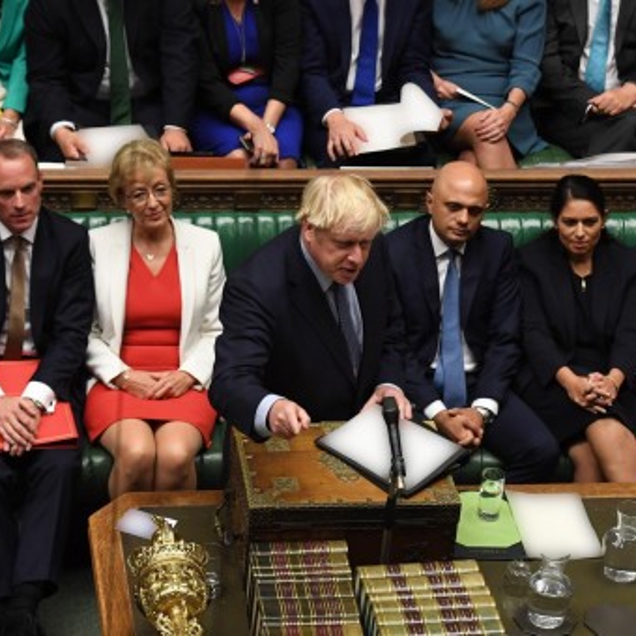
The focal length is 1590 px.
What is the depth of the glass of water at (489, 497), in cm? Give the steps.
Endpoints: (493, 467), (489, 521)
Real span ~ 12.1 cm
Span in the image = sqrt((493 - 489)**2 + (521 - 467)**2) = 54 px
Distance = focal length * real span / span in the image = 1590 * 12.1 / 54 = 356.3 cm
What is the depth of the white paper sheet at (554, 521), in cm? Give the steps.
Endpoints: (507, 493), (601, 555)
Real span ~ 25.5 cm
Span in the image = sqrt((601 - 507)**2 + (555 - 493)**2) = 113 px
Distance = focal length * real span / span in the image = 1590 * 25.5 / 113 = 358.8 cm
